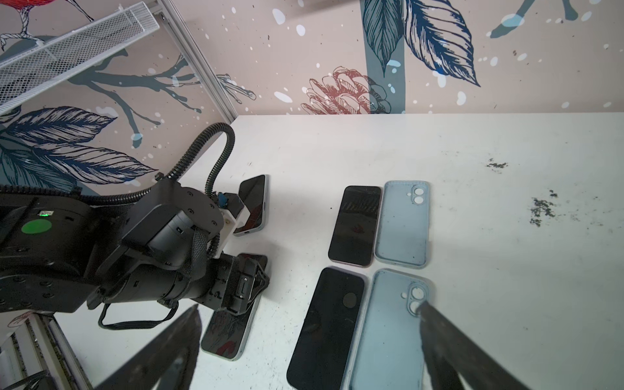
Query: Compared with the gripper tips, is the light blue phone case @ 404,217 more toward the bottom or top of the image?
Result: Top.
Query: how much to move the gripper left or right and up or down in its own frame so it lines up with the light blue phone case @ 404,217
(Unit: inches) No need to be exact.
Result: 6 inches right; 4 inches down.
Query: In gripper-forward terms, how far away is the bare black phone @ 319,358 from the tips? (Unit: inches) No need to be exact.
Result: 4 inches.
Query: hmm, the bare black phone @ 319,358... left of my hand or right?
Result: Right.
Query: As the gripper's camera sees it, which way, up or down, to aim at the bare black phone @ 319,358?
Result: Down.
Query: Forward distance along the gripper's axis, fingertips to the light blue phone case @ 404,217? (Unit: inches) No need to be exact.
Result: 10 inches.
